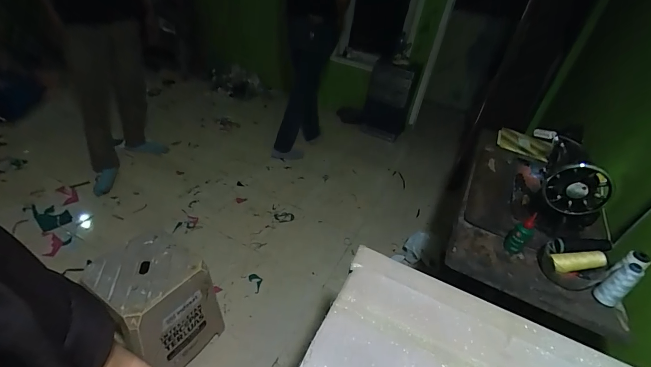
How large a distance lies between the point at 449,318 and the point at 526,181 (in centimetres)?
59.7

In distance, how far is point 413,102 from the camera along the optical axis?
2416 mm

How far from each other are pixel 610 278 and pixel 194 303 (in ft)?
3.705

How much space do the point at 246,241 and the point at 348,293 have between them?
1.136 metres

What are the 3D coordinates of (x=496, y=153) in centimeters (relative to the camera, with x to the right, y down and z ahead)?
(60.2, -10.6, 116.5)

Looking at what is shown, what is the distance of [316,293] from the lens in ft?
5.035

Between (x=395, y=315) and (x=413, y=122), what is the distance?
2201mm

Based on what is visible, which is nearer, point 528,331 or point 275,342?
point 528,331

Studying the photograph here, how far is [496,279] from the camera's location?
0.752 m

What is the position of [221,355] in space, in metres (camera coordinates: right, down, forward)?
(-0.398, 0.656, 1.269)

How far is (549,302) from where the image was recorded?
71.8cm

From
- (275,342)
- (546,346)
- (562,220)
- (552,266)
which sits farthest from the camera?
(275,342)

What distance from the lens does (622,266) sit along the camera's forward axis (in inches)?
27.38

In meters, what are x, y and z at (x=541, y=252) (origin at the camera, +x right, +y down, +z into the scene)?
(0.519, 0.166, 0.796)

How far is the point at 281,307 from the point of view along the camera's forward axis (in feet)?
4.801

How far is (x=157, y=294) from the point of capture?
0.967 meters

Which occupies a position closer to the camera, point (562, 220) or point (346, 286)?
point (346, 286)

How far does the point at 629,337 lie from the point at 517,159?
61.7 cm

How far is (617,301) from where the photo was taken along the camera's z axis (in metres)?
0.714

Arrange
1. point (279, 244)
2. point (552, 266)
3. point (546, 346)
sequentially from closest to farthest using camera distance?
point (546, 346) < point (552, 266) < point (279, 244)

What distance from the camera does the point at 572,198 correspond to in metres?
0.778

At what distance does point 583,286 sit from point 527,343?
22.7 centimetres

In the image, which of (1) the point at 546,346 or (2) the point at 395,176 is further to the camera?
(2) the point at 395,176
